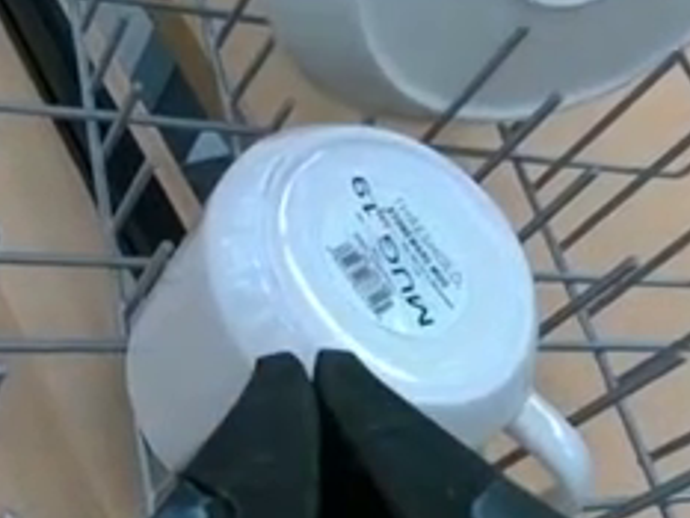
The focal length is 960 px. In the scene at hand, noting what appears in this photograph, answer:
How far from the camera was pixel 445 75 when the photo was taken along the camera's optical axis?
303mm

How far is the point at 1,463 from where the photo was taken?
0.307 m

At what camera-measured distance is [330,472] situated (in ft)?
0.287

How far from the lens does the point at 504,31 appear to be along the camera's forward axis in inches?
11.88

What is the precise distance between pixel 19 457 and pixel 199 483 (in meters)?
0.261

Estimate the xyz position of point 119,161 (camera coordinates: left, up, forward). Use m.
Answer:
(0.094, 0.041, 0.393)

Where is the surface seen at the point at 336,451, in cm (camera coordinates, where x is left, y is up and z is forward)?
(0.1, -1.7, 8.6)

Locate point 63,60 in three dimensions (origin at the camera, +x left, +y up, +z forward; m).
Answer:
(0.121, 0.085, 0.400)

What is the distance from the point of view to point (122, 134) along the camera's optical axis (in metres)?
0.387

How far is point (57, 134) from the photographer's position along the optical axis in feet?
1.288

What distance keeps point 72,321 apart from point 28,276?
0.95 inches

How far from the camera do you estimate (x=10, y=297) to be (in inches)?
13.46

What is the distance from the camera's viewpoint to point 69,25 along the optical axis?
1.343 ft

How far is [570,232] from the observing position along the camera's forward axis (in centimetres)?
49.9
